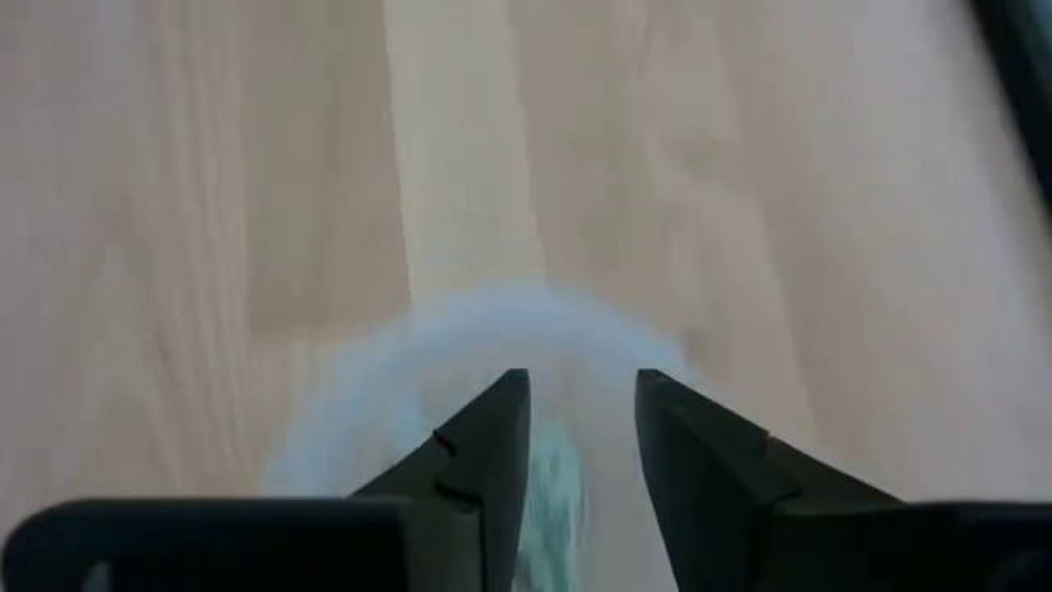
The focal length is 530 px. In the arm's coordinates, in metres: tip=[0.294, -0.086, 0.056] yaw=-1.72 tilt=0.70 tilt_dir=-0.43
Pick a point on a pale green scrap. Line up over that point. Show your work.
Pale green scrap: pixel (554, 479)
Spot straight below the gripper: (512, 418)
Offset right in the picture ≈ 0.014 m
Offset up in the picture ≈ -0.019 m
Picture right, in the arm's axes = (cos(yaw), sin(yaw)) = (cos(-1.72), sin(-1.72)) = (-0.149, -0.989)
Picture up, in the arm's axes = (-sin(yaw), cos(yaw)) = (0.989, -0.149)
Move = offset right × picture right + offset up × picture up = 0.014 × (-0.149, -0.989) + (-0.019) × (0.989, -0.149) = (-0.021, -0.011) m
Target = tip + move = (0.294, -0.086) + (-0.021, -0.011) = (0.273, -0.097) m
Distance to move = √((-0.021)² + (-0.011)²) = 0.024 m
Lined up before the move (within 0.02 m)? 0.024 ≥ 0.02, so no
